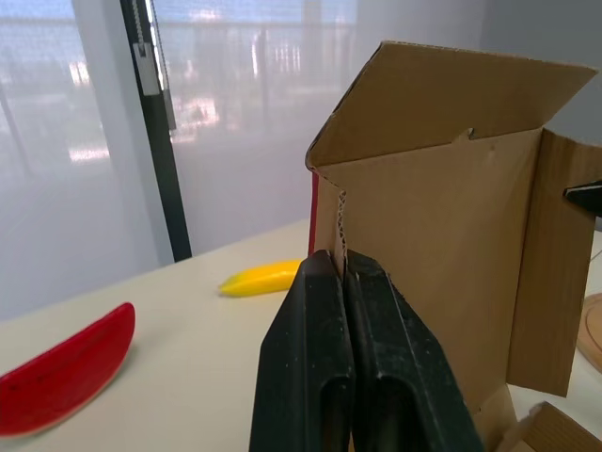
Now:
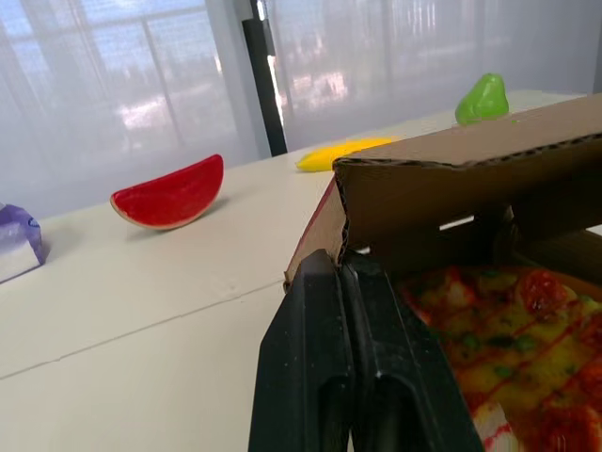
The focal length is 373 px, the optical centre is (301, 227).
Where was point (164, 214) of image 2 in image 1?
[46, 407]
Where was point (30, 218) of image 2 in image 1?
out of view
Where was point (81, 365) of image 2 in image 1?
out of view
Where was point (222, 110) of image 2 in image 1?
[109, 187]
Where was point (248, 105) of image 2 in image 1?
[143, 181]
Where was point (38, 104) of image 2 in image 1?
out of view
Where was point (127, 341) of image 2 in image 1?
out of view
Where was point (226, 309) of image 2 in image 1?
out of view
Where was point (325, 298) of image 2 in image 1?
on the gripper
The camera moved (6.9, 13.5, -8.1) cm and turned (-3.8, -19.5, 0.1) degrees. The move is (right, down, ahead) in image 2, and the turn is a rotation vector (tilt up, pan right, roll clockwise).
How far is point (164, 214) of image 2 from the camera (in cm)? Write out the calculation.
Same point in image 1: (46, 407)
Lens distortion: small
Corrected for the turn = (46, 407) rotated by (3.8, 19.5, -0.1) degrees = (206, 354)
Parallax in y = 354 - 214 = 140 px
Pixels from centre = 354 - 227 = 127 px
Depth = (focal length × move down - pixels from centre × move ahead) / parallax = (373 × 13.5 - 127 × (-8.1)) / 140 = (5035.5 - (-1028.7)) / 140 = 6064.2 / 140 = 43.3 cm
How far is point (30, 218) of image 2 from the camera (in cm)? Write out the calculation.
Same point in image 1: out of view, so can't triangulate
Depth ≈ 42.5 cm
